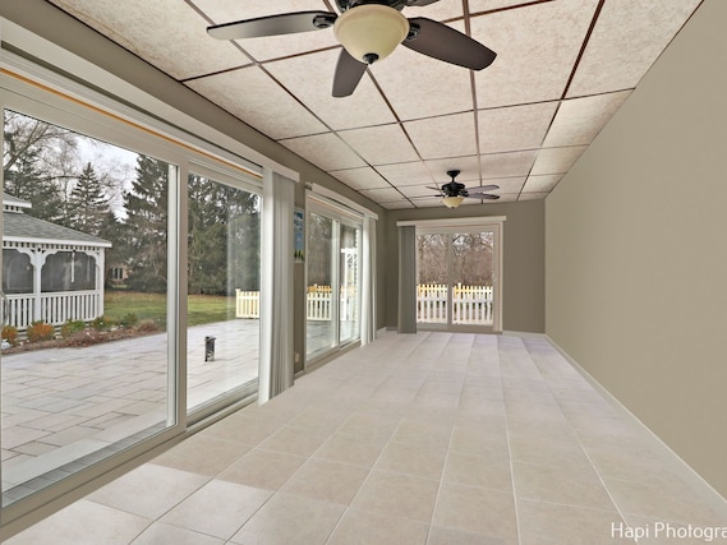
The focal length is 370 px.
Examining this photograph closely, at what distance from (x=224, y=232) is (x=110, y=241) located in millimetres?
1084

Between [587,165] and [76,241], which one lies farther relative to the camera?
[587,165]

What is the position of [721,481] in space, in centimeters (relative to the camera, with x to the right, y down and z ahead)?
(180, 105, 190)

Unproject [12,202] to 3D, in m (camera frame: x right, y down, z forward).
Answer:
(-1.76, -0.35, 1.84)

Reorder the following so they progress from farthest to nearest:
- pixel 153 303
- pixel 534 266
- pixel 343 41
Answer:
pixel 534 266, pixel 153 303, pixel 343 41

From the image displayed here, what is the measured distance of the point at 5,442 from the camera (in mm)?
2157

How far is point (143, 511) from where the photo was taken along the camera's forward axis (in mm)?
1927

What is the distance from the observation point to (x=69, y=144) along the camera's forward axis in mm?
2126

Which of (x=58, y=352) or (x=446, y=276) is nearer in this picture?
(x=58, y=352)

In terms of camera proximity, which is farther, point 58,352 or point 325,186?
point 325,186

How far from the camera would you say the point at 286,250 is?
385cm

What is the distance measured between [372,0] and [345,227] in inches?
189

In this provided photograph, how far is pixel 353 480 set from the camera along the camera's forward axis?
224cm

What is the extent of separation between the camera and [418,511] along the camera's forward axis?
196 cm

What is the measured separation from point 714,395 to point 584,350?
2.51 meters

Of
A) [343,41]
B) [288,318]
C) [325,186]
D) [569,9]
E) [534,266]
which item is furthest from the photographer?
[534,266]

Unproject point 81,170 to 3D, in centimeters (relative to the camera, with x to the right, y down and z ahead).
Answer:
(-170, -61, 221)

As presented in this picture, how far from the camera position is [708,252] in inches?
80.0

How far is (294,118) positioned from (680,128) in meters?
2.76

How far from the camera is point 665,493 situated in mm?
2099

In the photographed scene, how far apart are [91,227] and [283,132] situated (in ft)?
6.38

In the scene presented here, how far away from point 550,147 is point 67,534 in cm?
495

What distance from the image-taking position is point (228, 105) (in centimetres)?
303
